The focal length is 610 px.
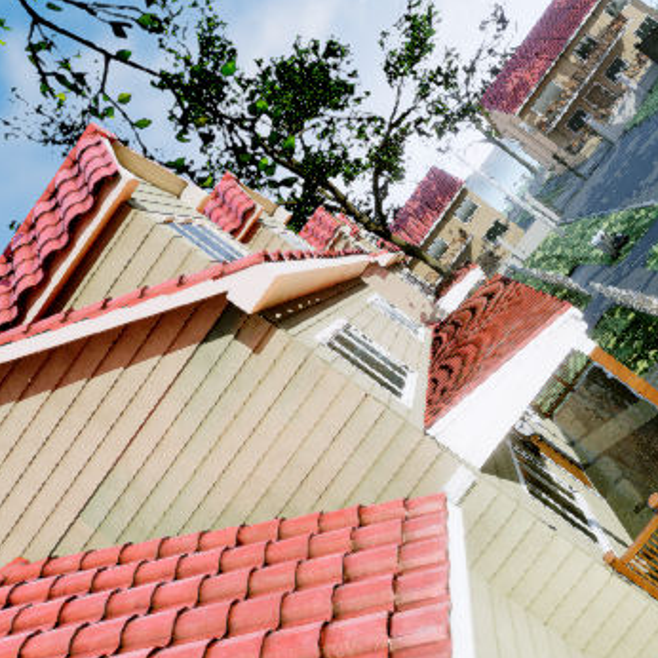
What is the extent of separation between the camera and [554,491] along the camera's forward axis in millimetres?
8105

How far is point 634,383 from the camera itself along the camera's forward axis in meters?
6.09

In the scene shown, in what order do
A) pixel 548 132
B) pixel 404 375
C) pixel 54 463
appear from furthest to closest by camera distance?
pixel 548 132, pixel 404 375, pixel 54 463

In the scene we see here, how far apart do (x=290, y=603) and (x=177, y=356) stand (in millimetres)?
2917

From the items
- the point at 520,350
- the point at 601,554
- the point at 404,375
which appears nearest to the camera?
the point at 520,350

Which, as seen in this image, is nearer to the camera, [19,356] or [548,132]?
[19,356]

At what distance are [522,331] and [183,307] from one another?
12.2ft

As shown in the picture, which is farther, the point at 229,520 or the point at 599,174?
the point at 599,174

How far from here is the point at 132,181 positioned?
712 cm

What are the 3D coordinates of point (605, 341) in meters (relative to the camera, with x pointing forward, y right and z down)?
(15.06, 7.25, 0.31)

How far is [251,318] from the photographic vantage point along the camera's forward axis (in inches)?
263

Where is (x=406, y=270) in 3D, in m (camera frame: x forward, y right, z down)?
(26.67, 3.52, -2.65)

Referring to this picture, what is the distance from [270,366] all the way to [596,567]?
13.4 feet

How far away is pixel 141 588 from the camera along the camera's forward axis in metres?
5.89

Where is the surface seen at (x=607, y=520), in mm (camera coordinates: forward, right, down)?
(8326, 3958, 2685)

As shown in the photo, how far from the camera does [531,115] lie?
46279 millimetres

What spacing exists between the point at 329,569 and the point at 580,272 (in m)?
20.3

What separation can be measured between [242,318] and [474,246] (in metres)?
44.3

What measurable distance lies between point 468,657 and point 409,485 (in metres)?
2.46

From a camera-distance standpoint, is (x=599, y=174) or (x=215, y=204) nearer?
(x=215, y=204)

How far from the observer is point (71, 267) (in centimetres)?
734

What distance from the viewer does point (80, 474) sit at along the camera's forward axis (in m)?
7.26

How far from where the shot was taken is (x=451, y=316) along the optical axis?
44.2ft
